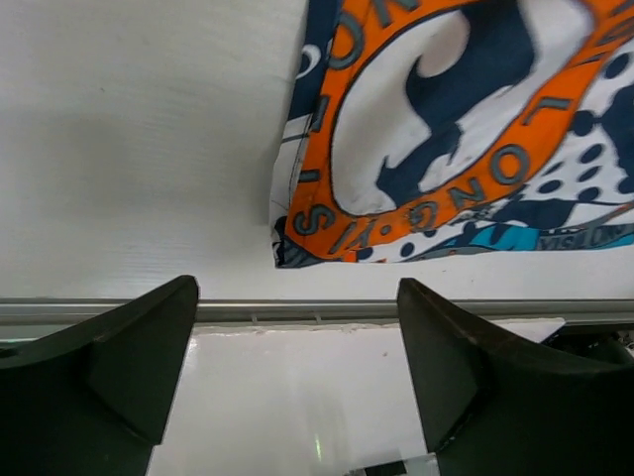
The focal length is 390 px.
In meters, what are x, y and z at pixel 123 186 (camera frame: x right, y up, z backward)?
(-0.084, 0.025, -0.174)

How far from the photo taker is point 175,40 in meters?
0.136

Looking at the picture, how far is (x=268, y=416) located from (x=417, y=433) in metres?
0.350

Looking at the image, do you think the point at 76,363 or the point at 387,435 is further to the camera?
the point at 387,435

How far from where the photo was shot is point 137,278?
22.1 cm

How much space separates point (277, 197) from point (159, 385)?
0.359 ft

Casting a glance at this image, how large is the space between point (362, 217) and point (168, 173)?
101 millimetres

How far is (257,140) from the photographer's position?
173mm

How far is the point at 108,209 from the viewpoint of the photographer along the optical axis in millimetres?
182

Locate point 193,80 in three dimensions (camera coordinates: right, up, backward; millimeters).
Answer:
(-44, 61, -148)

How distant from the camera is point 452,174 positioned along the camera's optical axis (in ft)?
0.674

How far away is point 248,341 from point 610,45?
0.269 meters

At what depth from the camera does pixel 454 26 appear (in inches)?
5.97

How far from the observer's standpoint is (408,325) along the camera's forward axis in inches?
5.37

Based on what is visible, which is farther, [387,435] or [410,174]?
[387,435]

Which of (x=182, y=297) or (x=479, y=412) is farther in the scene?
(x=182, y=297)

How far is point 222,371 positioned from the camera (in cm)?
31.4

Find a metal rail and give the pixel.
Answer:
(297, 308)
